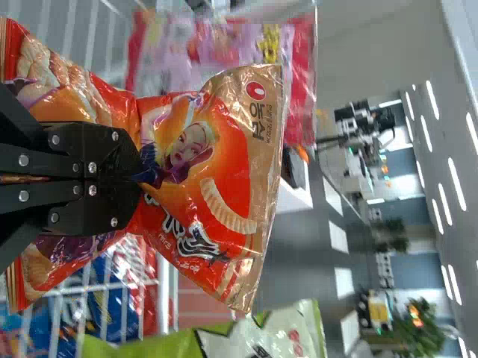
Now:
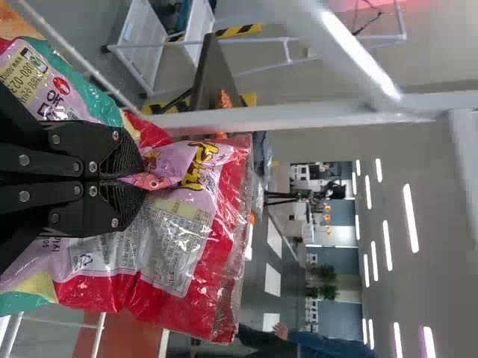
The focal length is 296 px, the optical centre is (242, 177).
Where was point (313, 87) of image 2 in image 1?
[344, 25]
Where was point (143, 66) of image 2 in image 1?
hidden
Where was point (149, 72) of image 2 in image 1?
hidden
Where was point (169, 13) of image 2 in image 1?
out of view
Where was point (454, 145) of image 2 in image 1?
out of view
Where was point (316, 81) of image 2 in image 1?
[346, 18]
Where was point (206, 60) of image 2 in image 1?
hidden
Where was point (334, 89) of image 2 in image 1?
[367, 20]
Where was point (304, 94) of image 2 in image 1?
[336, 34]
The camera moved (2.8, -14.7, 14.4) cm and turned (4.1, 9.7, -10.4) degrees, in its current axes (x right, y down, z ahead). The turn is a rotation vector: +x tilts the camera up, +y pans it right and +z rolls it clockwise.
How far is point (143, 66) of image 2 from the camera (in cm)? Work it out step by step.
Same point in image 1: hidden, so can't triangulate
Depth ≈ 191.0 cm
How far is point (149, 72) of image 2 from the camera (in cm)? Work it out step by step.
Same point in image 1: hidden, so can't triangulate
Depth ≈ 197.5 cm
